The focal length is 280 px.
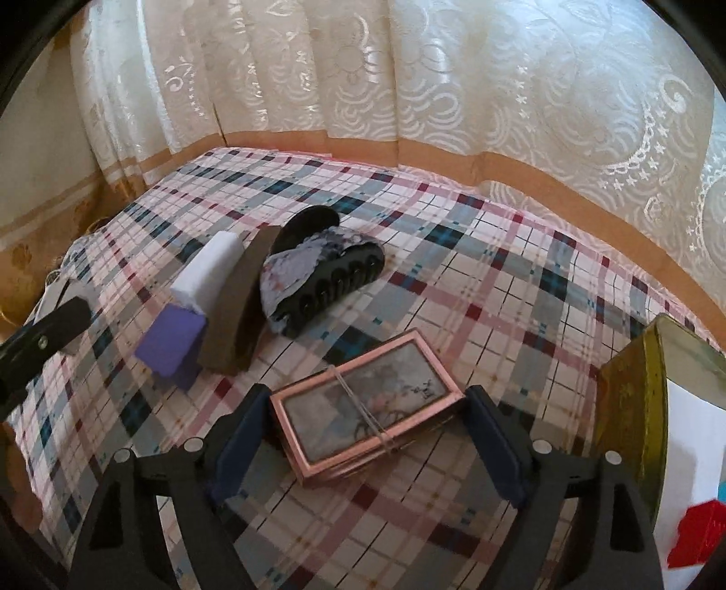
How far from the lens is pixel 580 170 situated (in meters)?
0.156

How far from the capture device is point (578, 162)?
0.499 feet

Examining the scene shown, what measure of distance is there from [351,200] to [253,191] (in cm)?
10.6

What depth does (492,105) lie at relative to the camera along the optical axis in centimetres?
16.8

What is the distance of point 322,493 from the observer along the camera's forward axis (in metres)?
0.096

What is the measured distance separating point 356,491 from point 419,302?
10.1cm

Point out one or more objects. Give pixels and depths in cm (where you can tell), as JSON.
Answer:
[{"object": "pink-framed case", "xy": [363, 404], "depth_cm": 10.2}, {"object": "gold tin", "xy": [635, 386]}, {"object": "purple block", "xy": [170, 347], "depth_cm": 11.7}, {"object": "white charger", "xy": [211, 268], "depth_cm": 12.8}, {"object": "brown oblong box", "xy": [243, 300], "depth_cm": 12.4}]

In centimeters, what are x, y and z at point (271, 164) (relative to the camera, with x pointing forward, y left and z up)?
(28.4, 11.3, 17.7)

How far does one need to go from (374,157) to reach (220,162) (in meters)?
0.233

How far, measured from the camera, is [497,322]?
14.2cm

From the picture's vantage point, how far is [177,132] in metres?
0.337

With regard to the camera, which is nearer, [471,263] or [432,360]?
[432,360]

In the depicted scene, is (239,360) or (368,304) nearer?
(239,360)

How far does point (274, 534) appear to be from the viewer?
83 mm

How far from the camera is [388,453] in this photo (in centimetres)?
9.7

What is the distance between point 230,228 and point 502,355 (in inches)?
8.63

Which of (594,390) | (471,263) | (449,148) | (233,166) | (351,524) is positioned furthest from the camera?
(233,166)

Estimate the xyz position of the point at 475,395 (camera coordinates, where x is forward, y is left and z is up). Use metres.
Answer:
(0.099, -0.042, -0.032)
